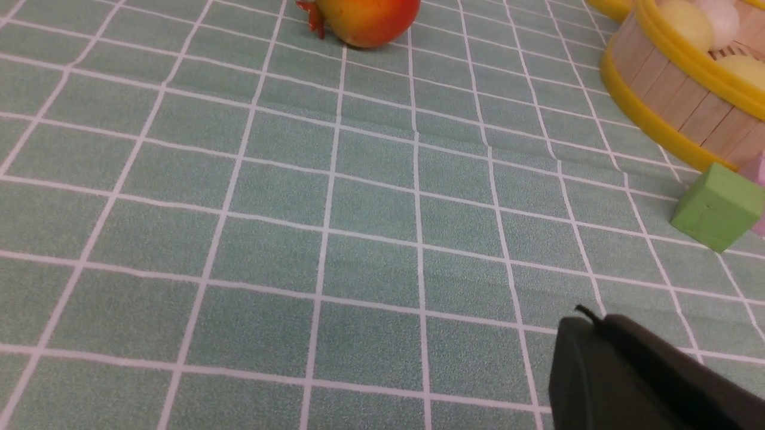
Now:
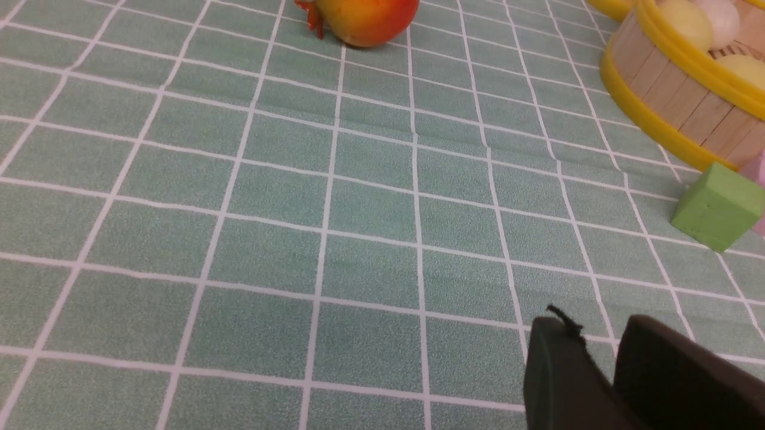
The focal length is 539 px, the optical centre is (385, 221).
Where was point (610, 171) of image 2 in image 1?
[610, 171]
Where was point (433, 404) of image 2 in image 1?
[433, 402]
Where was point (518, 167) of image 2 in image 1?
[518, 167]
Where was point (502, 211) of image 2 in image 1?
[502, 211]
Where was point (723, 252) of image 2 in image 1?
[722, 252]
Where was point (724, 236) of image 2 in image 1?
[724, 237]
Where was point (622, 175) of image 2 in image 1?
[622, 175]
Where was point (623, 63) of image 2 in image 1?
[623, 63]
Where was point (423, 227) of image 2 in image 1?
[424, 227]
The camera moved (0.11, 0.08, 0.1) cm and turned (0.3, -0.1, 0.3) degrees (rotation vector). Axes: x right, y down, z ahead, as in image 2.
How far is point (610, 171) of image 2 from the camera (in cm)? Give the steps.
In image 1: (610, 171)
Lens distortion: small
Corrected for the turn = (610, 171) rotated by (-0.3, 0.1, -0.3) degrees = (611, 173)
Shift in y = 173 - 171 = 2 px, too small to triangulate
Depth ≈ 35.6 cm
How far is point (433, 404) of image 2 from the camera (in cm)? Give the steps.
In image 1: (433, 402)
Lens distortion: small
Corrected for the turn = (433, 402) rotated by (-0.3, 0.1, -0.3) degrees = (435, 405)
Shift in x = 435 - 433 = 2 px, too small to triangulate
Depth ≈ 21.1 cm
